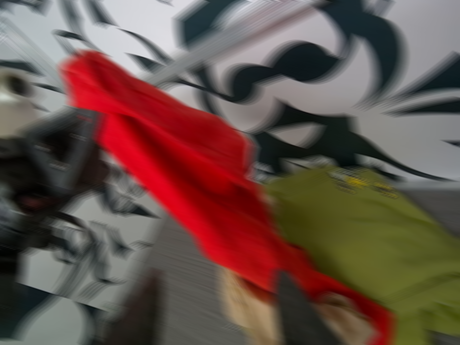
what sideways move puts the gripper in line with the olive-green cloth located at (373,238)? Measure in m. Right 0.277m.
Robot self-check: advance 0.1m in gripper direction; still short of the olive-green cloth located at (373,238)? Yes.
